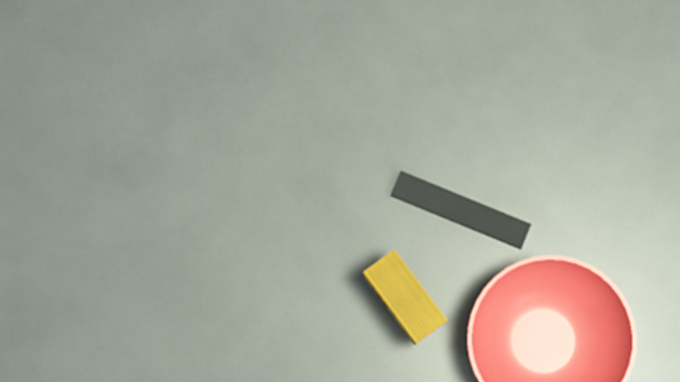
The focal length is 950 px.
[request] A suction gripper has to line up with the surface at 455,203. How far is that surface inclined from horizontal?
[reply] 0 deg.
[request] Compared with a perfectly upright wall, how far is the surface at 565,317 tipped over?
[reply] 86 deg.
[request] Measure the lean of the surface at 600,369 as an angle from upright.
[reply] 39 deg.
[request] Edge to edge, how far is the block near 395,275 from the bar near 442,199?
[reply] 46 mm.
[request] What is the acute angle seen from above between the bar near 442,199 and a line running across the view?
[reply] 23 deg.
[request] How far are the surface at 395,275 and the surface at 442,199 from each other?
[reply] 92 mm.
